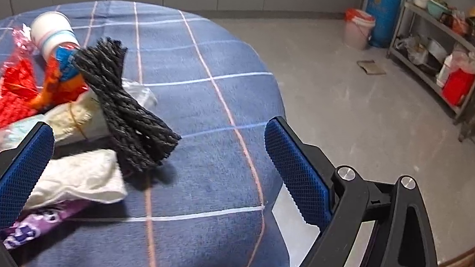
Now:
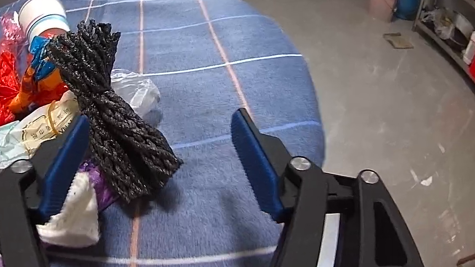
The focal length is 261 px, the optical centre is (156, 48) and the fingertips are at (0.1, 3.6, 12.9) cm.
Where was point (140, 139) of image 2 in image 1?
[148, 122]
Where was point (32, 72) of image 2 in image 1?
[59, 74]
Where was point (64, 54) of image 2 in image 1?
[86, 62]
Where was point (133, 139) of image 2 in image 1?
[143, 122]
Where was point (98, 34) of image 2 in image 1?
[113, 48]
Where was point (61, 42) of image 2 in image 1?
[83, 53]
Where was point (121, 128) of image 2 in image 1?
[134, 115]
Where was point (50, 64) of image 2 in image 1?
[75, 69]
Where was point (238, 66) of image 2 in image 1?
[220, 80]
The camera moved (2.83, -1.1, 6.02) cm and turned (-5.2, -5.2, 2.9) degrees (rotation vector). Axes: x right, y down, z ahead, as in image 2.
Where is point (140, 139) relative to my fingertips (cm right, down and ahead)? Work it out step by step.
In image 1: (148, 122)
Lens distortion: small
Without the rotation = (148, 122) rotated by (5.2, 5.2, -2.9) degrees = (175, 97)
Parallax in y = 97 - 139 = -42 px
Pixels from centre = 97 - 48 = 49 px
Depth = (focal length * move down - pixels from centre * move ahead) / parallax = (261 * (-1.1) - 49 * 6.02) / (-42) = (-287.1 - 294.98) / (-42) = -582.08 / (-42) = 13.9 cm
Right of the camera ≈ -0.9 cm
Down from the camera ≈ 5.1 cm
From the fingertips = (right, down, depth) - fingertips = (-0.9, 5.1, 13.9) - (0.1, 3.6, 12.9) = (-1.0, 1.5, 1.0) cm
Is that point where the fingertips would close? maybe
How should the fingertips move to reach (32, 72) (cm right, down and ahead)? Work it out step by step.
In image 1: (59, 74)
Lens distortion: too large to triangulate
Depth by eye ≈ 19.5 cm
Right of the camera ≈ -10.2 cm
Down from the camera ≈ 1.9 cm
From the fingertips = (right, down, depth) - fingertips = (-10.2, 1.9, 19.5) - (0.1, 3.6, 12.9) = (-10.3, -1.7, 6.6) cm
Is that point where the fingertips would close? no
